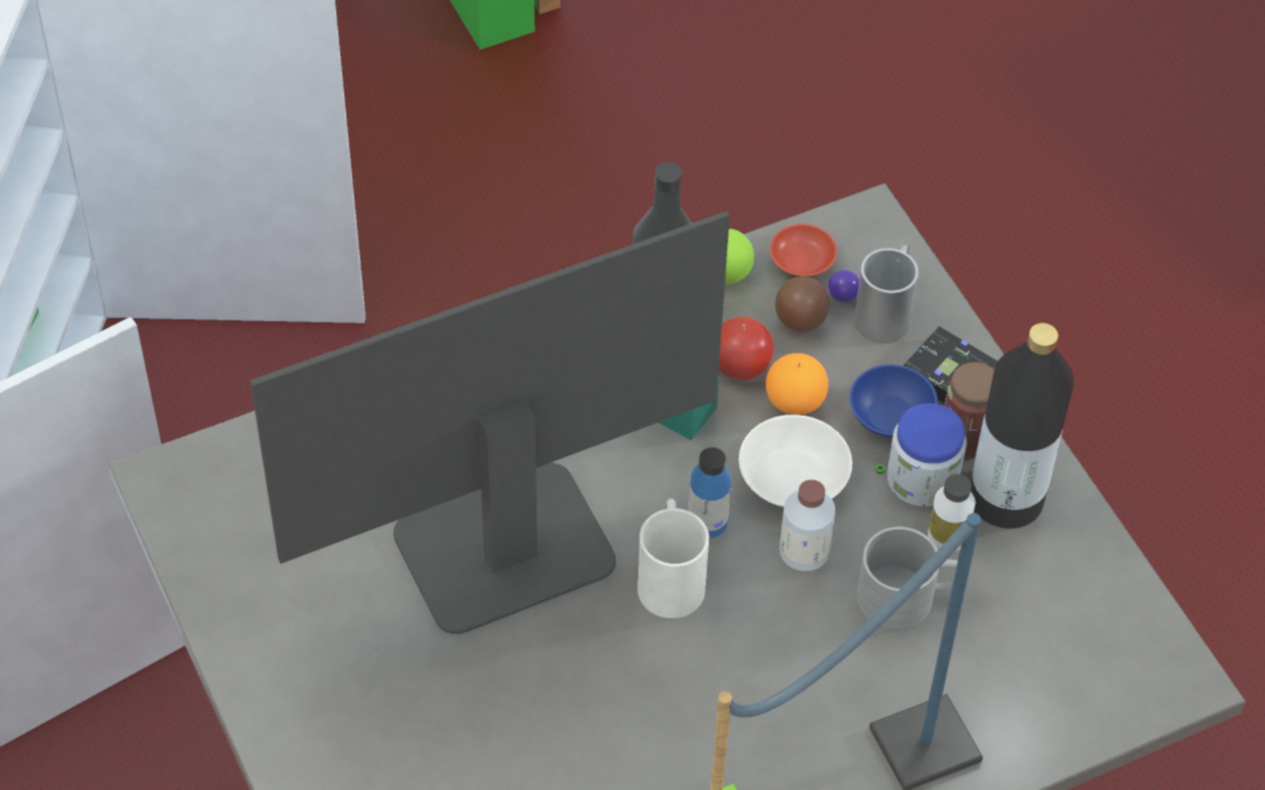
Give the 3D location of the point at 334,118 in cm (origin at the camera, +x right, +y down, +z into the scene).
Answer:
(-40.6, -37.6, 374.2)

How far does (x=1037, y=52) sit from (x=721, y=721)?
2021 millimetres

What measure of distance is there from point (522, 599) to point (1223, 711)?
0.787m

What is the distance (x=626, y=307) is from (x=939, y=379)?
541 mm

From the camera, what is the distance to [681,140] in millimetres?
4338

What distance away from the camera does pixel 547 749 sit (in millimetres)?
2986

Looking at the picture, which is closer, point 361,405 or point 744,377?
point 361,405

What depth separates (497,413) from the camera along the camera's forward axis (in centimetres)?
290.5

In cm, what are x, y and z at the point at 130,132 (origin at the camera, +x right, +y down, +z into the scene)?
(-68.8, -36.0, 377.0)

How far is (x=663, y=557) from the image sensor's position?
311.7 cm

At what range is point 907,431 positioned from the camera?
3.122 m

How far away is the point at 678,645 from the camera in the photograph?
3066mm

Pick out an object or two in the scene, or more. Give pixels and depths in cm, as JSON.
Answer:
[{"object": "bottle", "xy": [806, 526], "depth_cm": 305.9}]

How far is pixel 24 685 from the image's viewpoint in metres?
3.605

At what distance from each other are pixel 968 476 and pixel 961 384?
12.7 centimetres

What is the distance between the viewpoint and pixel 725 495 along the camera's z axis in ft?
10.152

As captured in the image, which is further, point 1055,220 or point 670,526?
point 1055,220

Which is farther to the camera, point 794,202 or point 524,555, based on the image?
point 794,202
